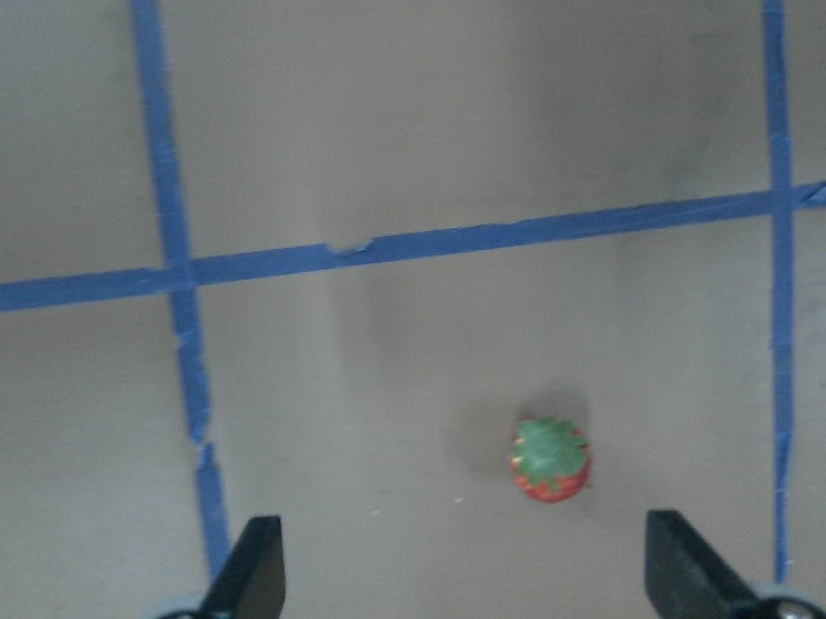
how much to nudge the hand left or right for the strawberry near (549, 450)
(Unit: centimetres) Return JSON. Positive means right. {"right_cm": 3.6}
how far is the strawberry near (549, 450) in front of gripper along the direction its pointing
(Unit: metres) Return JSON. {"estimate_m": 0.059}
